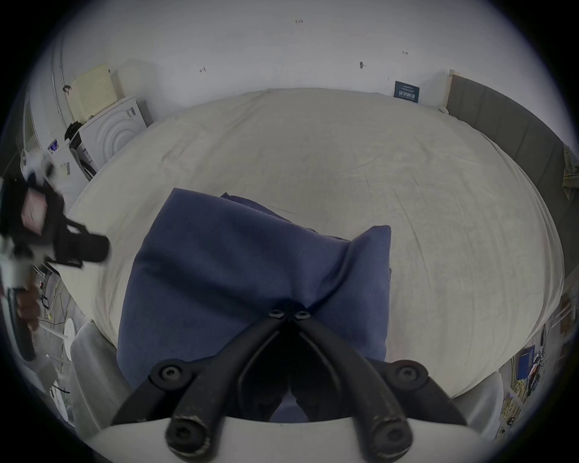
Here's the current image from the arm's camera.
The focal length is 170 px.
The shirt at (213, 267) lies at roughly 4.7 in from the camera.
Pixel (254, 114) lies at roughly 15.6 in from the camera.
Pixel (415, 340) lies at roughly 3.8 in from the camera.
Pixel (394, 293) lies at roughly 4.8 in from the camera.
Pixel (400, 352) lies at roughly 3.6 in from the camera.
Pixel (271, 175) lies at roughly 8.7 in from the camera.
